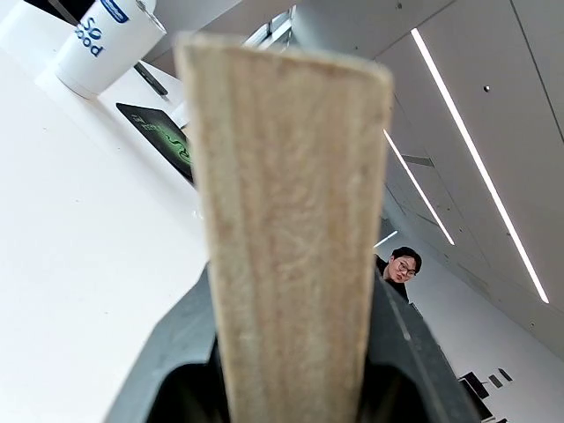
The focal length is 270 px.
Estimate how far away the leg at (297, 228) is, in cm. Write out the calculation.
Actual size ≈ 3.2 cm
Edges: (205, 228), (378, 228)
Size in pixels = 378 − 205 = 173 px
Depth = focal length × actual size / size in pixels = 270 × 3.2 / 173 = 5.0 cm
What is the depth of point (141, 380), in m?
0.05
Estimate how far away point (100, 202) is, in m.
0.31
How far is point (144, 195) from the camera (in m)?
0.40
